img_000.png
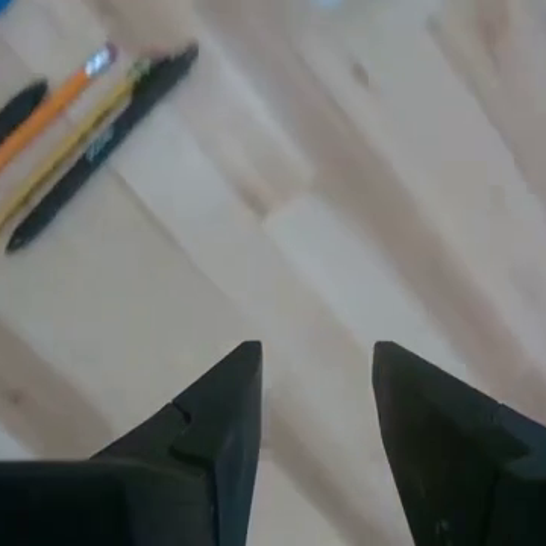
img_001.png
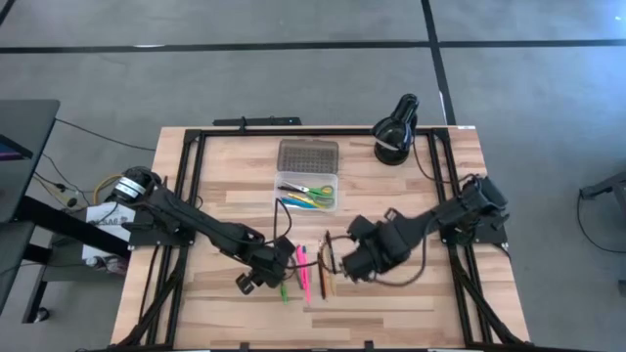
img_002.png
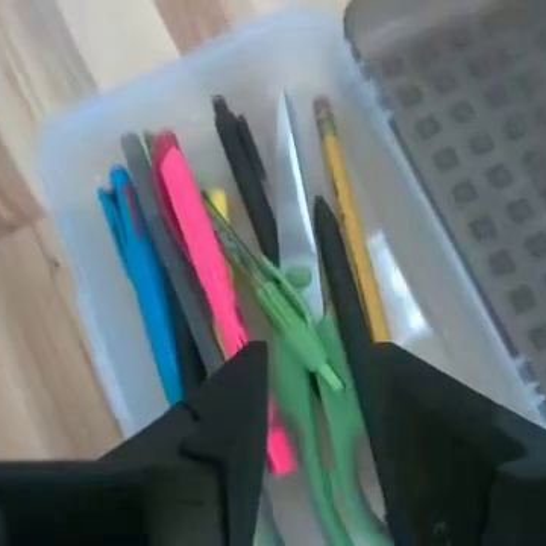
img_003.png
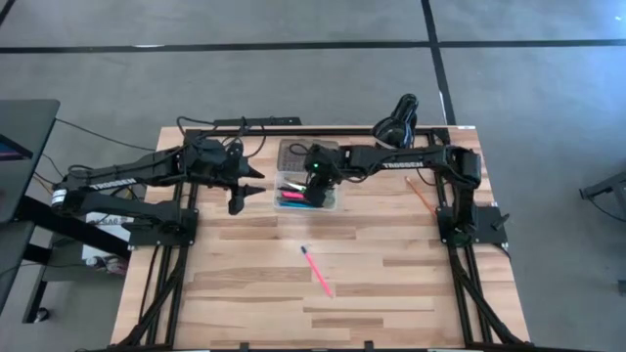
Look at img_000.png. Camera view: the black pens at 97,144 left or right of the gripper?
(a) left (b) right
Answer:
(a) left
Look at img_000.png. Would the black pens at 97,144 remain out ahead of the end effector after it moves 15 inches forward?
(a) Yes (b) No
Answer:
(b) No
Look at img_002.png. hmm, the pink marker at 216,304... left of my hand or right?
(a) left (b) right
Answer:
(a) left
